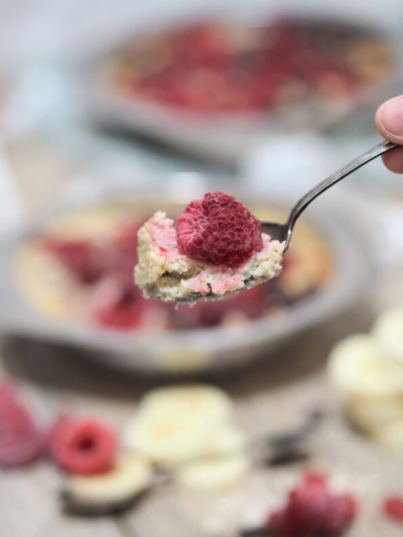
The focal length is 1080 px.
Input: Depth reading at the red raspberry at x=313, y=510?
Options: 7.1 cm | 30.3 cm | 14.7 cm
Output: 30.3 cm
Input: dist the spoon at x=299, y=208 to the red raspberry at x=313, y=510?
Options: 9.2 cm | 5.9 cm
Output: 9.2 cm
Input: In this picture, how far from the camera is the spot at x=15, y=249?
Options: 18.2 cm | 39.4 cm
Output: 39.4 cm
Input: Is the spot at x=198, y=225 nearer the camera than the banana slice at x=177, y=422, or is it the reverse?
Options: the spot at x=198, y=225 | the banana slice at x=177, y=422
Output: the spot at x=198, y=225
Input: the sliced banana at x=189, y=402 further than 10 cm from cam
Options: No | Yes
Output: Yes
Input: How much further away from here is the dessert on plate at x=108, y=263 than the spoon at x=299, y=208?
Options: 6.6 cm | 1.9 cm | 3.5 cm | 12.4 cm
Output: 12.4 cm
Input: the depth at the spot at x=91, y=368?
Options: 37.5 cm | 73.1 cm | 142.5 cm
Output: 37.5 cm
